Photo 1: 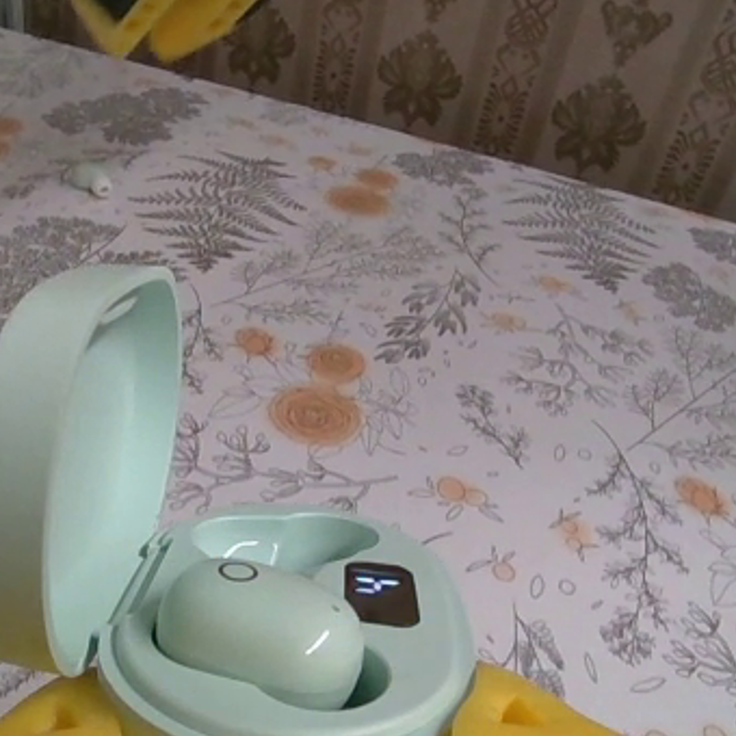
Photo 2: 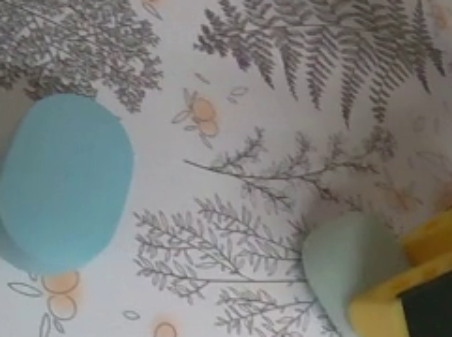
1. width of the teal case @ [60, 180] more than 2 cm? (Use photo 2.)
Yes
